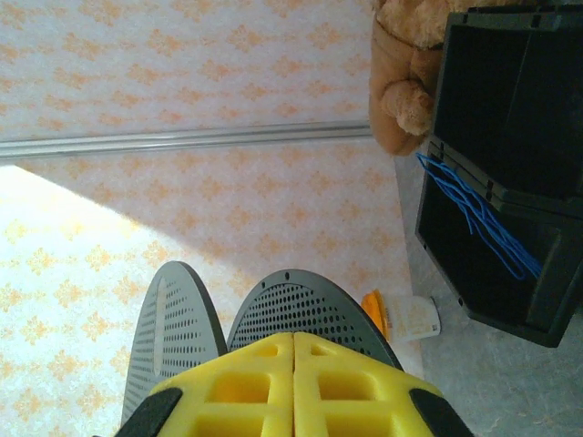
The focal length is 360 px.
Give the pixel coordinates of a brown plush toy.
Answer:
(405, 73)

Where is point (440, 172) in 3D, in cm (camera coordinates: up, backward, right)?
(4.7, -38.4, 15.7)

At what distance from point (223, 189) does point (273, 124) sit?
0.615ft

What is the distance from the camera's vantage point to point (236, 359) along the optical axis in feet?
0.245

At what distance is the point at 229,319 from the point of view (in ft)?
2.447

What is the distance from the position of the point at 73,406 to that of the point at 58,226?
375mm

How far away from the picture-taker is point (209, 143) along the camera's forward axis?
815 mm

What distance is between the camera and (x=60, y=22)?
0.488 m

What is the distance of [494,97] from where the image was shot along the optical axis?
0.355 m

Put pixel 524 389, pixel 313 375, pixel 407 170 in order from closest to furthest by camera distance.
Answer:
pixel 313 375 < pixel 524 389 < pixel 407 170

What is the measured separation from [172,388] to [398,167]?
708 millimetres

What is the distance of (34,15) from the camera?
0.475 metres

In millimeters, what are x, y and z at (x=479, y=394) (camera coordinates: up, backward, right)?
(-235, -462, 242)

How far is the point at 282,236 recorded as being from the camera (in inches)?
30.99

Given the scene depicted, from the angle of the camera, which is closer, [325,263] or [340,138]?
[325,263]

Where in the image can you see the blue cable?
(474, 214)

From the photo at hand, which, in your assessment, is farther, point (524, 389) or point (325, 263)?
point (325, 263)

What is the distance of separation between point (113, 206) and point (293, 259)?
0.422 meters

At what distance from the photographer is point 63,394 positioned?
2.322 feet

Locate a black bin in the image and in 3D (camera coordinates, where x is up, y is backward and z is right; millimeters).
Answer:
(510,73), at (139, -344, 210)
